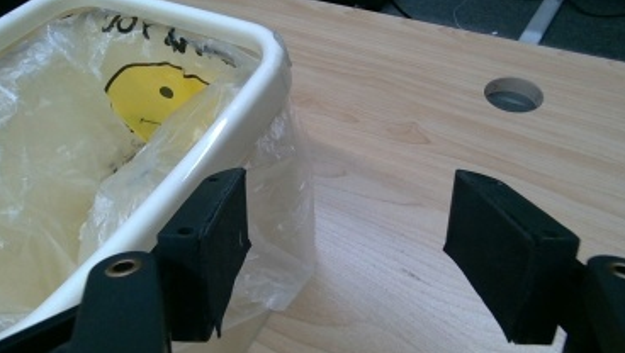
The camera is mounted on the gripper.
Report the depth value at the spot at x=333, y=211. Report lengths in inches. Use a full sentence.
The camera is separated from the spot at x=333, y=211 by 11.2 in.
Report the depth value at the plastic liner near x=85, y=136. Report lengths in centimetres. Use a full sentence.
In camera coordinates, the plastic liner near x=85, y=136 has a depth of 22.8 cm.
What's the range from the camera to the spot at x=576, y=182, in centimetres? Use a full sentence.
The spot at x=576, y=182 has a depth from the camera of 27.1 cm.
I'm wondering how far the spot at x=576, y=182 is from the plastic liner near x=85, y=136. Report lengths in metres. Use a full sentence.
The plastic liner near x=85, y=136 and the spot at x=576, y=182 sit about 0.341 m from each other.
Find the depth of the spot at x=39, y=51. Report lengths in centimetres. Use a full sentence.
The distance between the lens and the spot at x=39, y=51 is 20.4 cm.
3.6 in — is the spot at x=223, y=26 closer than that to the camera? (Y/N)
N
